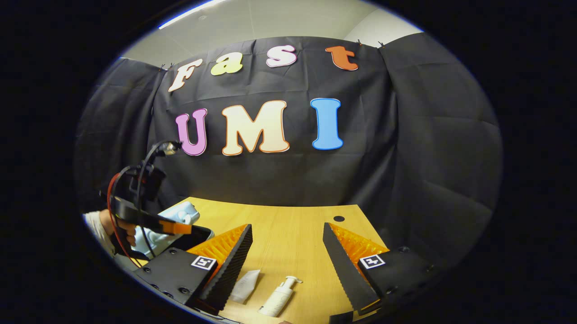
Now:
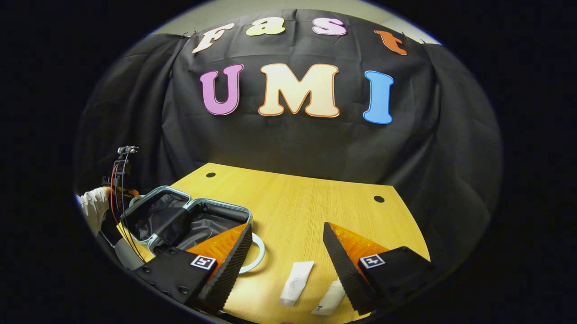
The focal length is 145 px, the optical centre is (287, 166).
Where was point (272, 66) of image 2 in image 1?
[230, 109]
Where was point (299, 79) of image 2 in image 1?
[253, 119]
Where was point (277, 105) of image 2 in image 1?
[236, 146]
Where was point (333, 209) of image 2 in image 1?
[292, 232]
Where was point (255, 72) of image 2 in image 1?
[218, 115]
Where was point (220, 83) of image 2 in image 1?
[191, 126]
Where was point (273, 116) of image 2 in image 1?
[234, 155]
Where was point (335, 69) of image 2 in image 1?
[284, 104]
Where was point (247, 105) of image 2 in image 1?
[214, 146]
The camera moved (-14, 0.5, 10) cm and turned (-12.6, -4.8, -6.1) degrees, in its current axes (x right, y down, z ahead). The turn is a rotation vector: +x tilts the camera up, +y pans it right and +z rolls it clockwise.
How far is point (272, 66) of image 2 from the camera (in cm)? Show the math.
In image 1: (230, 109)
Lens distortion: too large to triangulate
Depth ≈ 53.6 cm
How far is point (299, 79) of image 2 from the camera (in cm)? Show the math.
In image 1: (253, 119)
Lens distortion: too large to triangulate
Depth ≈ 55.2 cm
